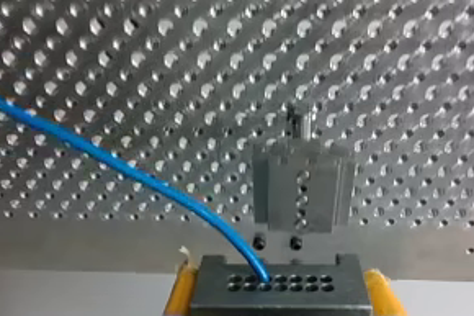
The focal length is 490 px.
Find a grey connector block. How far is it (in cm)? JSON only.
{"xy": [303, 171], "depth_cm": 21.1}
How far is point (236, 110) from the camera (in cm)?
32.0
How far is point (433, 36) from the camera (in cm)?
28.3
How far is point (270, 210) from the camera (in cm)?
22.3
